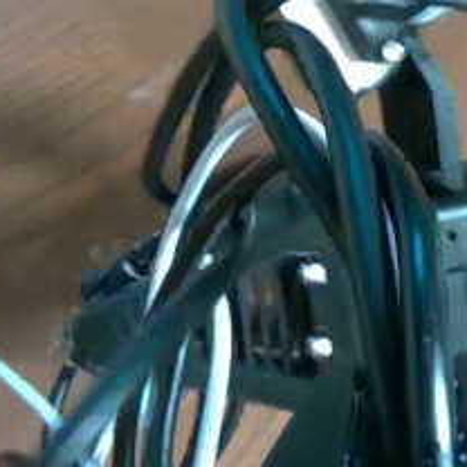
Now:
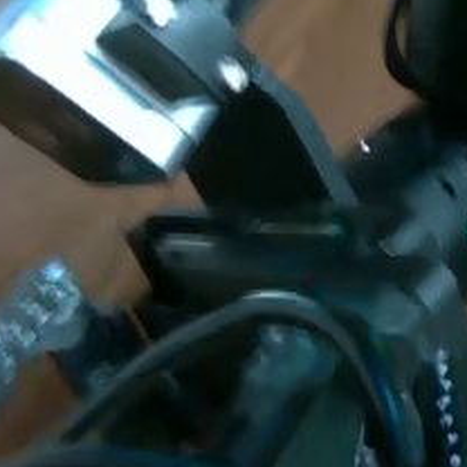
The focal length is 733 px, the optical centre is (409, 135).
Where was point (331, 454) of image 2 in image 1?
on the gripper
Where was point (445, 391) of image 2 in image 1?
on the gripper
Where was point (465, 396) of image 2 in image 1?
on the gripper
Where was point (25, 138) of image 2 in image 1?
moved
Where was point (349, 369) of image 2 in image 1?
on the gripper
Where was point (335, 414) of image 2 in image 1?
on the gripper
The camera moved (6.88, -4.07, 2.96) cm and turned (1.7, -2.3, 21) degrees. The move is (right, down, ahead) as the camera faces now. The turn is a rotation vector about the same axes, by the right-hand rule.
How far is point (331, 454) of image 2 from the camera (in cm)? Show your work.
In image 1: it moves with the camera, so can't triangulate
Depth ~ 6.8 cm
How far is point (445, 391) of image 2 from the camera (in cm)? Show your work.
In image 1: it moves with the camera, so can't triangulate
Depth ~ 8.1 cm
